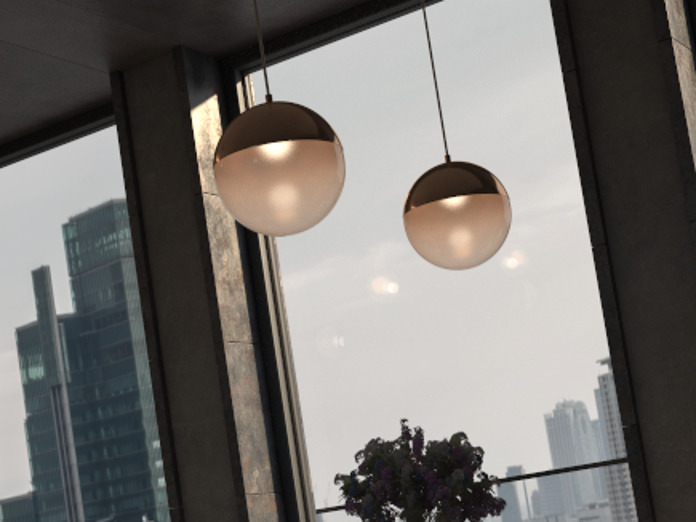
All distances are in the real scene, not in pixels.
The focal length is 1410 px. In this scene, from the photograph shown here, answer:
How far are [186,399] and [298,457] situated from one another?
0.50 meters

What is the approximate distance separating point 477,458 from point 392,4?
10.2 ft

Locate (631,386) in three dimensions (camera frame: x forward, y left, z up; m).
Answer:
(4.61, -0.92, -0.41)

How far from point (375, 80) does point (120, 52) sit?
1019mm

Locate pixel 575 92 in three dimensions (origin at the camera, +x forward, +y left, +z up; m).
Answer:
(4.80, -0.75, 0.55)

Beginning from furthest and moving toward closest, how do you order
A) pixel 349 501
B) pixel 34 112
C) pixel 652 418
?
pixel 34 112
pixel 652 418
pixel 349 501

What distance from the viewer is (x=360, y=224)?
5545mm

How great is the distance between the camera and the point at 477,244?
3073 mm

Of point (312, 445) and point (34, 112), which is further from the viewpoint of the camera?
point (34, 112)

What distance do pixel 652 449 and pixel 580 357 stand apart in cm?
54

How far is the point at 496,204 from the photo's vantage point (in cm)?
308

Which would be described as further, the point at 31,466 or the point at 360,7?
the point at 31,466

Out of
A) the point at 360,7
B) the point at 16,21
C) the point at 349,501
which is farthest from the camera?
the point at 360,7

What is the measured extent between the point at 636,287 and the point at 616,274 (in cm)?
8

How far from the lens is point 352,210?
18.3ft

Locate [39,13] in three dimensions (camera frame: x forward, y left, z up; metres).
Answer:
(5.20, 1.12, 0.89)

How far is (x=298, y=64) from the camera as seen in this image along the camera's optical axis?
18.9ft

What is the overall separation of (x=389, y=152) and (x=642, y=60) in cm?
114

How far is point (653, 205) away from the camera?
4.65 m

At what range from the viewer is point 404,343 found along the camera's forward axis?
5.39 meters

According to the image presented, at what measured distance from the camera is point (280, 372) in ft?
18.5

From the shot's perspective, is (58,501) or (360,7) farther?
(58,501)

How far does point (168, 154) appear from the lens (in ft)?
18.8
